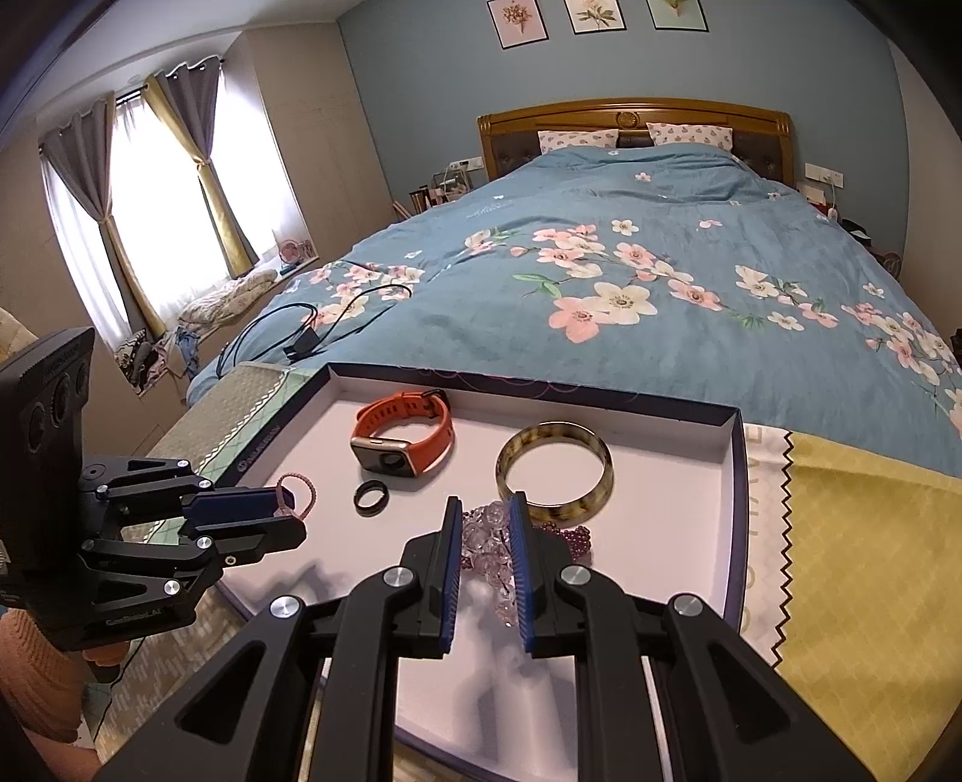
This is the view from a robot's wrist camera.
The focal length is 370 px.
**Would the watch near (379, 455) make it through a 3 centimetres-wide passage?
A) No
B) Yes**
A

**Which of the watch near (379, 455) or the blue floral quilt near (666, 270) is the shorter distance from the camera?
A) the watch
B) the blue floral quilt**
A

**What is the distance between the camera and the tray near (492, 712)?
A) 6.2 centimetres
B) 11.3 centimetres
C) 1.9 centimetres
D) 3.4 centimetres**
B

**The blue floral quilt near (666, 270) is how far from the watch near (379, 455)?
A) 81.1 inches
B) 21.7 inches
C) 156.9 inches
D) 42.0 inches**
B

